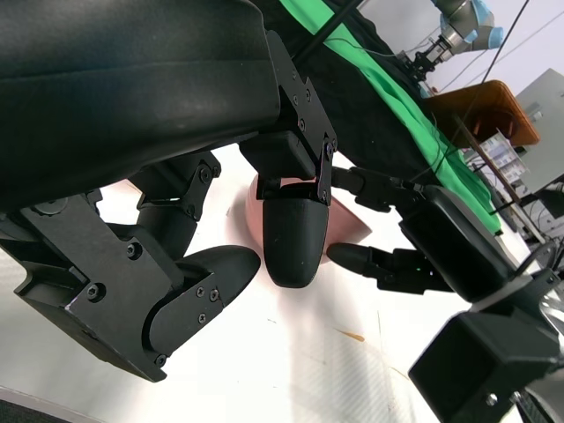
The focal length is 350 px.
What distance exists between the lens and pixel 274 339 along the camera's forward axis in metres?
0.283

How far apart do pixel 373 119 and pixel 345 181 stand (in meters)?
0.659

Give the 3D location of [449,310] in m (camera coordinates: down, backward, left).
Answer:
(0.171, -0.599, -0.282)

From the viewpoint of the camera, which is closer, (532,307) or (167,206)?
(167,206)

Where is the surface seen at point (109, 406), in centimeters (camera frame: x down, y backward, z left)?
(10.1, -17.8, 9.1)

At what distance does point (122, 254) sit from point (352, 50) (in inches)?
33.89

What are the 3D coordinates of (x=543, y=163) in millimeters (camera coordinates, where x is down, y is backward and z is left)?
(-200, -1437, -1066)

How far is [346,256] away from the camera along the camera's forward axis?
0.290 meters

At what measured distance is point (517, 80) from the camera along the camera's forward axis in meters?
1.947

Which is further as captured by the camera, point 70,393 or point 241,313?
point 241,313

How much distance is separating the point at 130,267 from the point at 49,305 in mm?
18

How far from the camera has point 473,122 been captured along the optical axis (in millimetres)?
1122

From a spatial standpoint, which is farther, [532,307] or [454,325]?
[532,307]

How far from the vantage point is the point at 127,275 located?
0.279 ft

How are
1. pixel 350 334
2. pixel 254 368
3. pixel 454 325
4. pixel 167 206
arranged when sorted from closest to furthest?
pixel 167 206 < pixel 454 325 < pixel 254 368 < pixel 350 334

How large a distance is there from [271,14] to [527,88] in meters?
1.395

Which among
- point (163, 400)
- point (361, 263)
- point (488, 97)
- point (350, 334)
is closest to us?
point (163, 400)

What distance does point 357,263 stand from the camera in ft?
0.947

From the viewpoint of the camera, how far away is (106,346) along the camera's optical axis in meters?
0.083

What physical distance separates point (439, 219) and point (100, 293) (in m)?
0.216

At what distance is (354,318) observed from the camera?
38.3 centimetres

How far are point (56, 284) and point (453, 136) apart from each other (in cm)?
123.2

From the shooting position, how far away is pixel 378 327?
0.408 m
